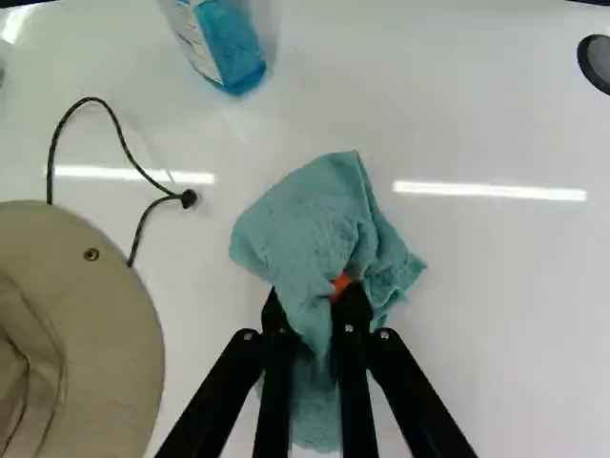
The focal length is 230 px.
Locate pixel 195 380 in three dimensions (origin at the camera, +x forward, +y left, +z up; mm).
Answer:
(203, 105, -128)

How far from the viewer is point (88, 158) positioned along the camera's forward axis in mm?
241

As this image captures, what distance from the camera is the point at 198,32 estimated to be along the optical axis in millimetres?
180

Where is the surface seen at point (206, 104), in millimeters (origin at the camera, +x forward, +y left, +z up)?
(247, 116, 145)

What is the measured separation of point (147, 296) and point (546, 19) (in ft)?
1.811

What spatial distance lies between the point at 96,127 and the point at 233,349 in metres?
0.296

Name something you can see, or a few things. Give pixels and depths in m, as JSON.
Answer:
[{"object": "towel", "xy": [311, 229], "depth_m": 0.116}]

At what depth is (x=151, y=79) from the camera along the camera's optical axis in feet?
0.831

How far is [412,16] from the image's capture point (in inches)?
10.25

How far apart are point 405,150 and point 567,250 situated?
7.31 inches

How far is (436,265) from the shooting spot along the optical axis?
215 millimetres

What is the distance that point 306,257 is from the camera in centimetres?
11.2

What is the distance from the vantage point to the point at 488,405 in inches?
7.66

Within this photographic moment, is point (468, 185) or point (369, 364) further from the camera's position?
point (468, 185)

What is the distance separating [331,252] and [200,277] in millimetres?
158

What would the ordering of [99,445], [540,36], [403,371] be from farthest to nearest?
1. [540,36]
2. [99,445]
3. [403,371]

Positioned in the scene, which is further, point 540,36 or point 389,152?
point 540,36

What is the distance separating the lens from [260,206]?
0.129 metres
